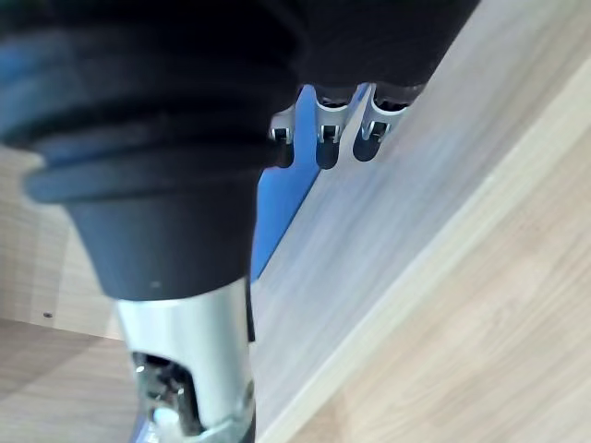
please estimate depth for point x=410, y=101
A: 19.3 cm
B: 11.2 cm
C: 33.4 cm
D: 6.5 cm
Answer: B
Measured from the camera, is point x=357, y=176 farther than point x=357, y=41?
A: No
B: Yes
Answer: B
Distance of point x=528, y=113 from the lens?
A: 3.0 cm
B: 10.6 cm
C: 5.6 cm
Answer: B
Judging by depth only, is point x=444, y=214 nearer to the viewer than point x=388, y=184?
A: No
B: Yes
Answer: B
